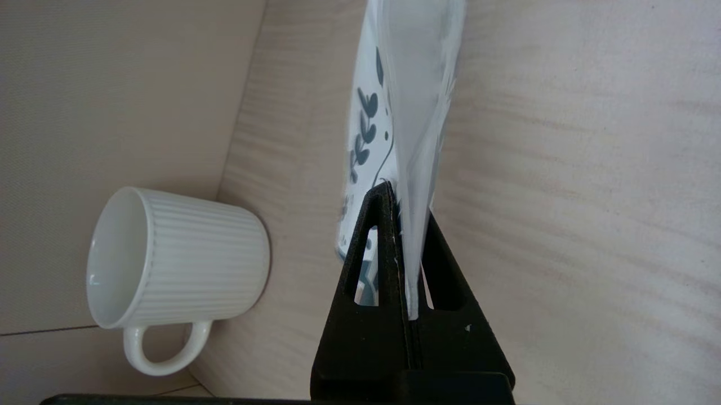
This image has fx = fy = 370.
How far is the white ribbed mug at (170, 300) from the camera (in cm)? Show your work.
True size ≈ 12.6 cm
Edges: (156, 375), (191, 198)
Size in pixels = √((191 - 156)² + (375 - 198)²) = 180 px
Depth = focal length × true size / size in pixels = 370 × 12.6 / 180 = 25.9 cm
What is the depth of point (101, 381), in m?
0.30
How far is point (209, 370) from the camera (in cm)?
31.8
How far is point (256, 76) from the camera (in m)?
0.33
